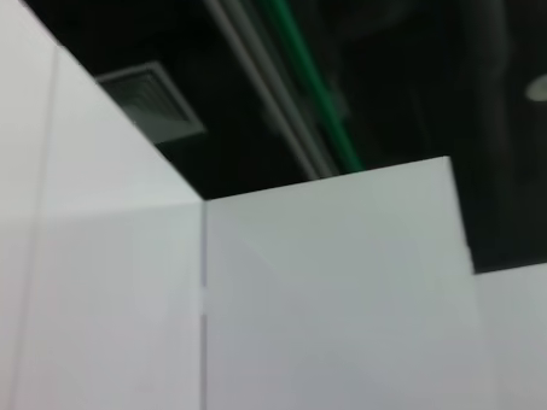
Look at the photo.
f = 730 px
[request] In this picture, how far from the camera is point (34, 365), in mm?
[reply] 676 mm
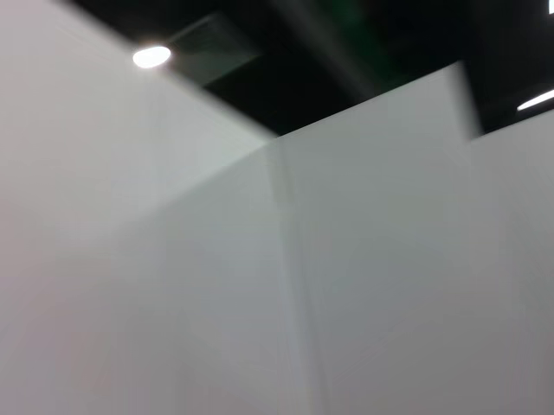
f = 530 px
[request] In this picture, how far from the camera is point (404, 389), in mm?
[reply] 913 mm
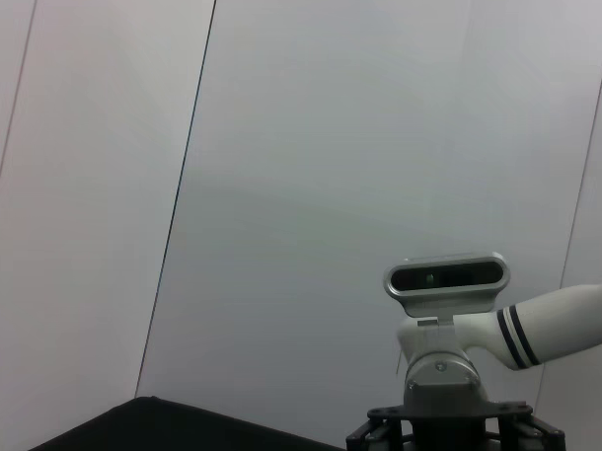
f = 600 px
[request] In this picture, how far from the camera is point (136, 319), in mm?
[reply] 869 mm
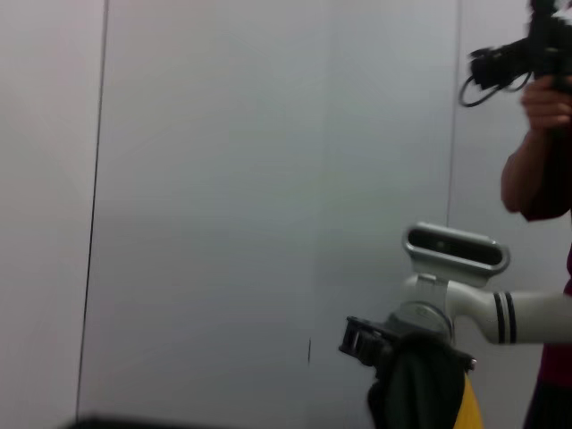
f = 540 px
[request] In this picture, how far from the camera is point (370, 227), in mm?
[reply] 929 mm
